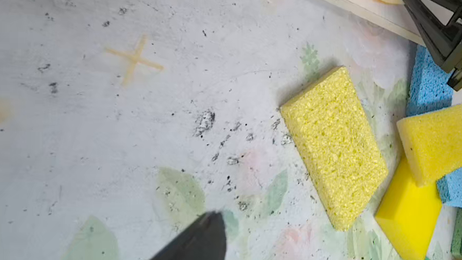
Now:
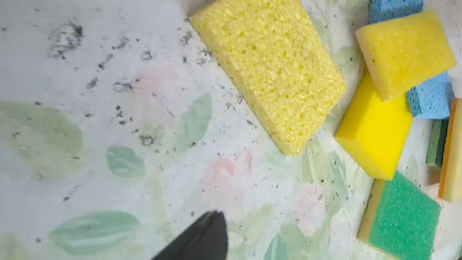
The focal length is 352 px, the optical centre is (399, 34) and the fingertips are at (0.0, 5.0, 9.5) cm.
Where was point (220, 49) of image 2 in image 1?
[300, 134]
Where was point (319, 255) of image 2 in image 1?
out of view
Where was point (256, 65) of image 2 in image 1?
[323, 148]
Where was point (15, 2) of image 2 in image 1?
[181, 95]
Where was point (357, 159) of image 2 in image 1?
[392, 240]
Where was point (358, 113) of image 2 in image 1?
[396, 196]
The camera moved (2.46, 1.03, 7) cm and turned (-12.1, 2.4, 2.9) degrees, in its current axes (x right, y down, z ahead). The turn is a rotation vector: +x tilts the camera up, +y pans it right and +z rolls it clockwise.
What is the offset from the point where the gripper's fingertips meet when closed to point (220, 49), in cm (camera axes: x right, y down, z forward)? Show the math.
Match in image 1: (300, 134)
Lens distortion: small
With the camera's turn undone = (300, 134) rotated by (12.1, -2.4, -2.9) degrees = (291, 63)
Parallax in x = 291 - 220 = 71 px
Pixels from centre = 291 - 399 = -108 px
Depth = (focal length * move right - pixels from centre * move ahead) / parallax = (352 * 2.46 - (-108) * 7) / 71 = (865.92 - (-756)) / 71 = 1621.92 / 71 = 22.8 cm
Right of the camera = (x - centre x) * depth / focal length = (220 - 399) * 22.8 / 352 = -11.6 cm
Down from the camera = (y - centre y) * depth / focal length = (49 - 34) * 22.8 / 352 = 1.0 cm
Offset = (right, down, depth) - fingertips = (-11.6, 1.0, 22.8) - (0.0, 5.0, 9.5) = (-11.6, -4.0, 13.3) cm
Would the fingertips close on that exact spot? no
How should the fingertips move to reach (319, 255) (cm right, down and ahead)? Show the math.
Match in image 1: out of view, so can't triangulate
Estimated depth: about 29.8 cm
Right of the camera: about -6.8 cm
Down from the camera: about 17.5 cm
Offset = (right, down, depth) - fingertips = (-6.8, 17.5, 29.8) - (0.0, 5.0, 9.5) = (-6.8, 12.5, 20.3) cm
Would the fingertips close on that exact spot? no
